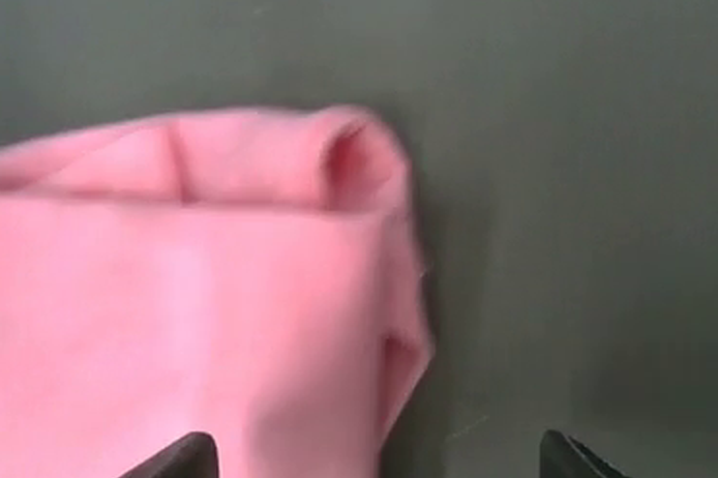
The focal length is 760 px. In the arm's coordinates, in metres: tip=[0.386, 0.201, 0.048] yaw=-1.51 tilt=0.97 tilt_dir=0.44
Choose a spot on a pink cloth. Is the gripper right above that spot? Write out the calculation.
Pink cloth: at (24, 314)
Going straight down, the gripper lands at: (434, 434)
Gap right in the picture ≈ -0.109 m
Gap up in the picture ≈ 0.028 m
Picture right, in the arm's axes = (cos(yaw), sin(yaw)) = (cos(-1.51), sin(-1.51)) = (0.061, -0.998)
Picture up, in the arm's axes = (-sin(yaw), cos(yaw)) = (0.998, 0.061)
Move = gap right × picture right + gap up × picture up = -0.109 × (0.061, -0.998) + 0.028 × (0.998, 0.061) = (0.021, 0.110) m
Target = tip + move = (0.386, 0.201) + (0.021, 0.110) = (0.407, 0.311) m
Length of the move = √(0.021² + 0.110²) = 0.112 m
Lined up (within 0.02 m)? 0.112 ≥ 0.02, so no
